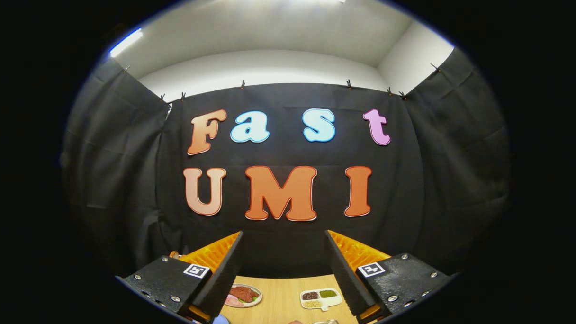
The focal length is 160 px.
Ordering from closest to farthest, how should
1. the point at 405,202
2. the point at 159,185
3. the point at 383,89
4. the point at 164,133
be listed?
the point at 405,202 → the point at 159,185 → the point at 164,133 → the point at 383,89

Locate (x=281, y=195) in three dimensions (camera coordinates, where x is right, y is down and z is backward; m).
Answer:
(-0.031, 0.187, -0.733)

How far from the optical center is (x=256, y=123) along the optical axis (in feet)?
2.780

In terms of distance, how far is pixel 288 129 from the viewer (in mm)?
828

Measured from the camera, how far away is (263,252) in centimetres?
66.9

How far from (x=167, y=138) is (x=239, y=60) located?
1.105 m

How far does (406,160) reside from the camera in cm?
75.2

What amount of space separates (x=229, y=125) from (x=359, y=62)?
67.87 inches

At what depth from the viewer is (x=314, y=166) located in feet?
2.512

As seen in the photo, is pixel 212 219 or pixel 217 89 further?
pixel 217 89

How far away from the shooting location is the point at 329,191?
28.89 inches

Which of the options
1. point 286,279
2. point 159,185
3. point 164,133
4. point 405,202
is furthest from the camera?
point 164,133

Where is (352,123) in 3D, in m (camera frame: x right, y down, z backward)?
(0.375, -0.261, -0.825)

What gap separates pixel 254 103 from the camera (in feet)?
2.929

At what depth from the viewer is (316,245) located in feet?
2.192

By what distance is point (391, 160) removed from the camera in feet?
2.503

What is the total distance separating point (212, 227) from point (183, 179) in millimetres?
385

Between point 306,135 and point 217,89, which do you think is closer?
point 306,135

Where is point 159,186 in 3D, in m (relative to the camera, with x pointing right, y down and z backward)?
(-0.875, 0.177, -0.781)

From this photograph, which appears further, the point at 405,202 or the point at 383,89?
the point at 383,89

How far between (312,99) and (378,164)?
1.924 feet

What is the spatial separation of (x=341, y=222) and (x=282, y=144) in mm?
558

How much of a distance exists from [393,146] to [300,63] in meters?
1.193
